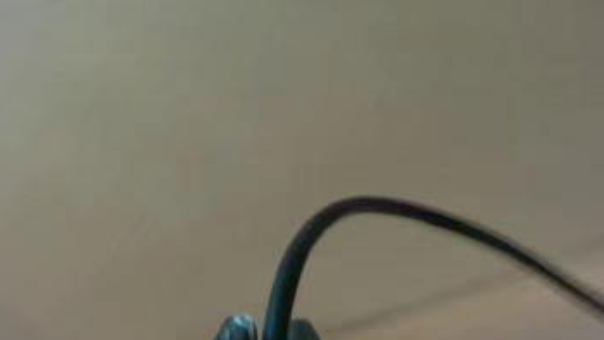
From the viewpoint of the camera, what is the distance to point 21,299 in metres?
0.954

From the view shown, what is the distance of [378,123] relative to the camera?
0.495m

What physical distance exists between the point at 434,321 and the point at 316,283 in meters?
0.144

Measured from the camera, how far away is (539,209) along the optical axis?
520mm

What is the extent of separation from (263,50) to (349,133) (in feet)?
0.361

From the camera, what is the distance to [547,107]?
1.456 ft

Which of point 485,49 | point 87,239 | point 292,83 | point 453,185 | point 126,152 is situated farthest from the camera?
point 87,239

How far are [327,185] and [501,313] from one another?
0.215 m

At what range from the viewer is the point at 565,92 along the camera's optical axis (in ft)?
1.412

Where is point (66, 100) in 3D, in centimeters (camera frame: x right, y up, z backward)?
(-24.6, 7.2, -57.4)

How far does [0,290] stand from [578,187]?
90.8 centimetres

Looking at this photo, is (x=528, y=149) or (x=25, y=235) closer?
(x=528, y=149)

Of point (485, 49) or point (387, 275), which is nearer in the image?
point (485, 49)

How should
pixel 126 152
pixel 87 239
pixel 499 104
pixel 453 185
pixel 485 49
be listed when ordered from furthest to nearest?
pixel 87 239 → pixel 126 152 → pixel 453 185 → pixel 499 104 → pixel 485 49

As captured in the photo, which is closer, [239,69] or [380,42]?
[380,42]

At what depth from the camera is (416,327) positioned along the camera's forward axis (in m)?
0.646

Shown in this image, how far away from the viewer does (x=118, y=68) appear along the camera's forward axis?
0.521 meters

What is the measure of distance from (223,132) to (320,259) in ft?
0.665

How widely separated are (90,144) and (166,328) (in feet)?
1.282

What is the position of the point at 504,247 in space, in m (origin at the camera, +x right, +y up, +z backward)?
(0.200, -0.076, -0.564)

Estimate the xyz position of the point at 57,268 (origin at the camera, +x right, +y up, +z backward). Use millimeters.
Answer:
(-369, -148, -840)

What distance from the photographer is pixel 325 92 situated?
48.5 cm

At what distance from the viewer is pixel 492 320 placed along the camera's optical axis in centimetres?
57.5
